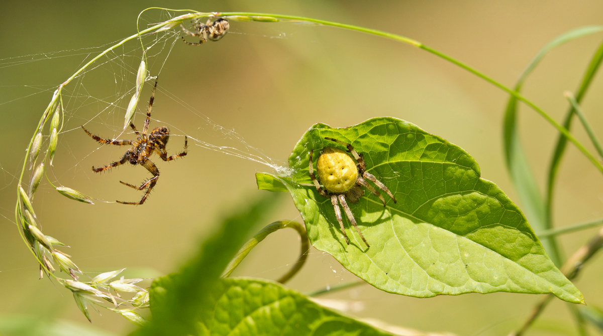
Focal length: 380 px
Give the depth of the green leaf in foreground @ column 424, row 218 relative to the camera. Report lengths in meters. 0.064 m
What's the distance to pixel column 439, row 276 from the camera position (meters)? 0.059 m
I want to know how far pixel column 417, row 146 is from the camera. Report lengths in meters. 0.064 m
Range to pixel column 378, row 235 (meters)? 0.064 m
